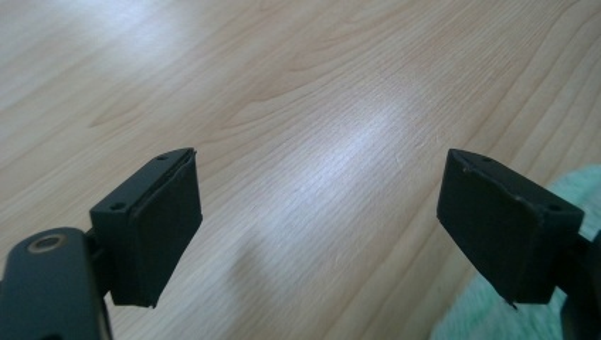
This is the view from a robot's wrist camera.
Q1. Could you estimate how much farther the spot at [31, 34] is from the camera than the cloth @ [574, 191]?
A: 1.1 in
B: 2.1 in
C: 3.9 in
A1. B

Q2. how far the spot at [281, 57] from the cloth @ [574, 191]
A: 6.5 in
B: 3.1 in
A2. A

Q3. Which of the spot at [444, 72] and the spot at [380, 204] is at the front, depth-wise?
A: the spot at [380, 204]
B: the spot at [444, 72]
A3. A

Q4. For this image, is the camera closer to the spot at [285, 227] or not, when compared with the spot at [281, 57]?
A: Yes
B: No
A4. A

Q5. Judging by depth only, is the spot at [102, 75] nearer to the viewer than the spot at [302, 214]?
A: Yes
B: No
A5. B

